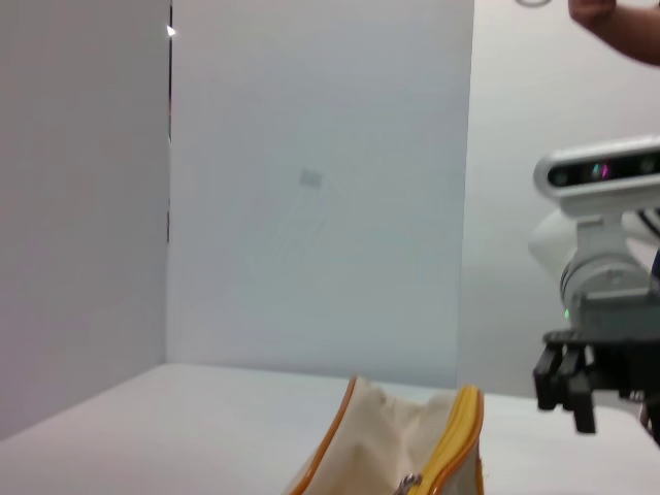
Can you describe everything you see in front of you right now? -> I see a white table with pale panels behind it and a grey-white panel on the left. A cream pouch with orange-brown trim, a yellow strip and a zipper is at the bottom of the view. On the right is part of a robot arm with a camera bar and a dark gripper, and a bit of someone's arm shows in the top right corner.
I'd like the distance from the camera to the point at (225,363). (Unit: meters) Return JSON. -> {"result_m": 0.88}
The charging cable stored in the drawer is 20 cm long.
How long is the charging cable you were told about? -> 20 cm
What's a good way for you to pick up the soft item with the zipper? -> Pinch the fabric gently near its top edge.
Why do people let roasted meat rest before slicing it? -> Resting helps the meat hold on to its juices when it's cut.
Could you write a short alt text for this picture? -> A cream and yellow zip pouch on a white table beside a robot arm with a dark gripper.
